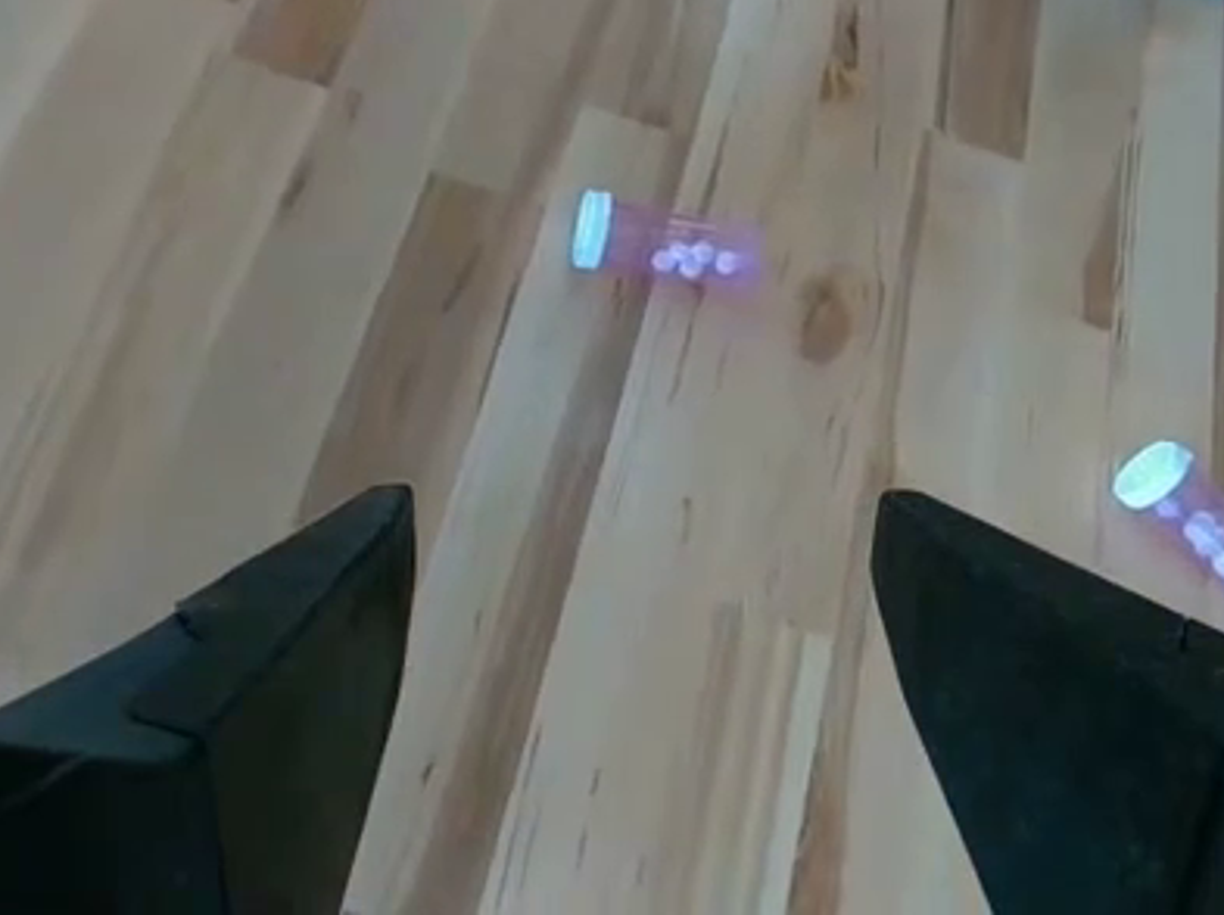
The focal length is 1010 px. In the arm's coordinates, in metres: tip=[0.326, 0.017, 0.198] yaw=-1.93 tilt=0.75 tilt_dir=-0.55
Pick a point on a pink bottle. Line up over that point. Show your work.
Pink bottle: at (633, 241)
Going straight down, the gripper lands at: (493, 689)
Gap right in the image ≈ 0.047 m
Gap up in the image ≈ 0.154 m
Image right, in the arm's axes = (cos(yaw), sin(yaw)) = (cos(-1.93), sin(-1.93)) = (-0.352, -0.936)
Image up, in the arm's axes = (-sin(yaw), cos(yaw)) = (0.936, -0.352)
Move = gap right * image right + gap up * image up = 0.047 * (-0.352, -0.936) + 0.154 * (0.936, -0.352) = (0.128, -0.098) m
Goal = tip + move = (0.326, 0.017) + (0.128, -0.098) = (0.454, -0.081) m
Distance to move = sqrt(0.128^2 + (-0.098)^2) = 0.161 m
Lined up before moving (within 0.02 m)? 0.161 >= 0.02, so no
